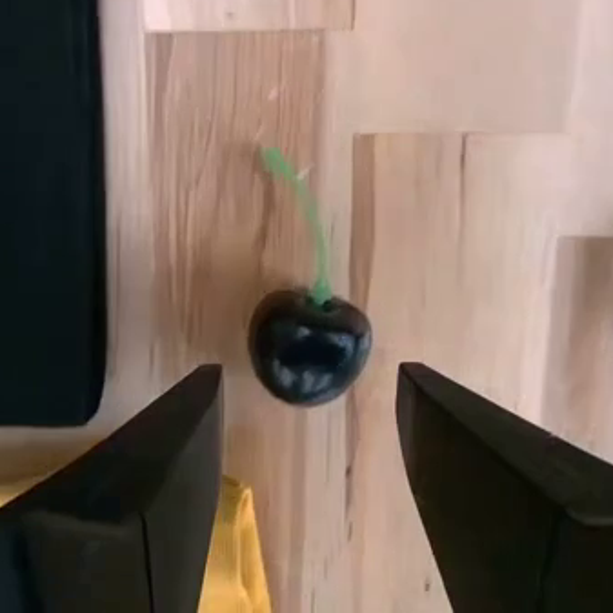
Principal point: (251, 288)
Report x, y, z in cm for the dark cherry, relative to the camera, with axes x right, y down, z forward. [1.0, 1.0, 11.9]
